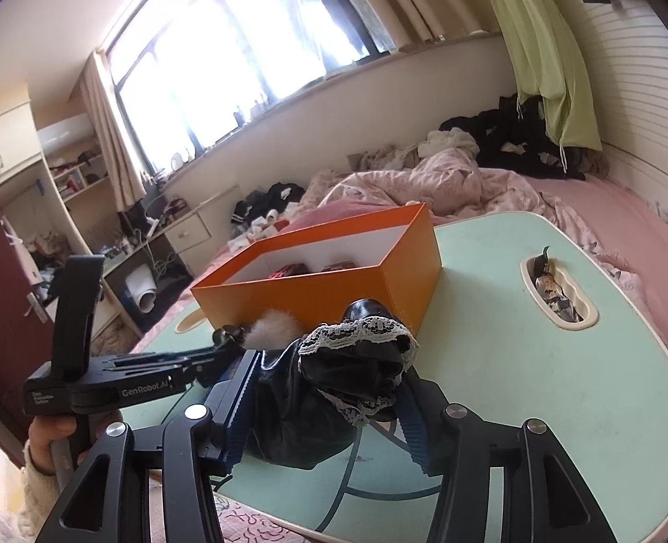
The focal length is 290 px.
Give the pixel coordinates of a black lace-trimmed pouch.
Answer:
[324, 385]

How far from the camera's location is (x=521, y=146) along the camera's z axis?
89.1 centimetres

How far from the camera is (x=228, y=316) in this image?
0.26m

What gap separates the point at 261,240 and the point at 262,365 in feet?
0.93

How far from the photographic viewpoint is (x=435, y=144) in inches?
39.28

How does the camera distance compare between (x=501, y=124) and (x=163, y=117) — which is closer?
(x=501, y=124)

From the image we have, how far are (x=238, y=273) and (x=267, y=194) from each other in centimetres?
128.4

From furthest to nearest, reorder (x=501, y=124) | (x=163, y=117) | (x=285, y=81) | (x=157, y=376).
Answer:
(x=163, y=117) → (x=285, y=81) → (x=501, y=124) → (x=157, y=376)

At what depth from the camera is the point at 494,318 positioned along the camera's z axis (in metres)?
0.18

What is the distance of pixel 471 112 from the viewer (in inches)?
41.79

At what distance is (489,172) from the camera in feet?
2.50

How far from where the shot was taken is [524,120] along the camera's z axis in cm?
79.6

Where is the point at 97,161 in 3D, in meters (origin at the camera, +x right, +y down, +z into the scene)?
(-2.139, -1.044, 1.796)

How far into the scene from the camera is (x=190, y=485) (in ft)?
0.14

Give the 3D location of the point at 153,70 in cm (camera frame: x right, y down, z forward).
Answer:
(-134.9, -156.2, 144.5)

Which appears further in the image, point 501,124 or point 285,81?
point 285,81

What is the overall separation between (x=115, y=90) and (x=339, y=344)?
2.94 meters

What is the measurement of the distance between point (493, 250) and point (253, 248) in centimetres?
29.4
